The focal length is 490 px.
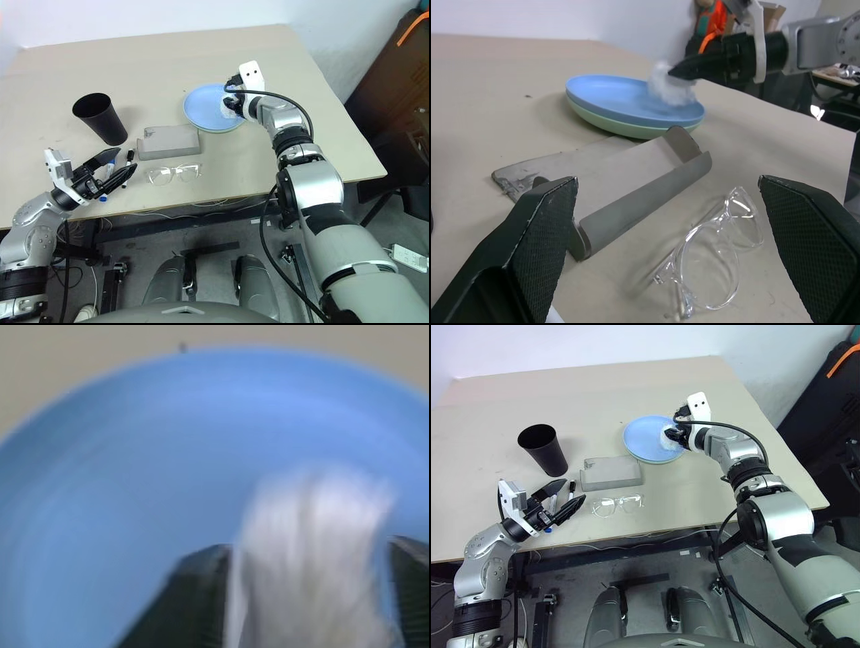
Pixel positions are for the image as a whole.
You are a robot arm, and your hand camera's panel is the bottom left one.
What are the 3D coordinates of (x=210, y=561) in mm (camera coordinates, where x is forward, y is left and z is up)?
(88, 1, -14)

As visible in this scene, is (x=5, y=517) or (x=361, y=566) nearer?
(x=361, y=566)

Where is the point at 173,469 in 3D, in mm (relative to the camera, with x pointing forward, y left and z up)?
(209, 17, 7)

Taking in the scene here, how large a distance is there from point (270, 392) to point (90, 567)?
0.10 m

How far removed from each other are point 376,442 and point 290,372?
46 millimetres

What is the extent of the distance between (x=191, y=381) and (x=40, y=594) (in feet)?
0.34

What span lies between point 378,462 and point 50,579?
0.13m

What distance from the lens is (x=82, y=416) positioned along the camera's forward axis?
206 mm

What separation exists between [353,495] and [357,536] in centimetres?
1.9

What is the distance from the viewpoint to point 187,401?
215mm

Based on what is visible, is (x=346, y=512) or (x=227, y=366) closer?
(x=346, y=512)

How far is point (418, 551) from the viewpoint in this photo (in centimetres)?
8.6

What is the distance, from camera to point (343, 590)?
0.10m

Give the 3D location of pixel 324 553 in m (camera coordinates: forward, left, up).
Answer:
(0.106, -0.024, -0.015)

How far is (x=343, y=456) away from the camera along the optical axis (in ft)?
0.65

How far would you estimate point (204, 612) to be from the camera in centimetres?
7.3

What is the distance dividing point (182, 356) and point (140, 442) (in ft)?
0.13

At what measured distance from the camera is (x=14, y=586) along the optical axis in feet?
0.59

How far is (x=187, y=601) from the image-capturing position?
2.98 inches

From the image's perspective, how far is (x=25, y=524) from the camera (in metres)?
0.19
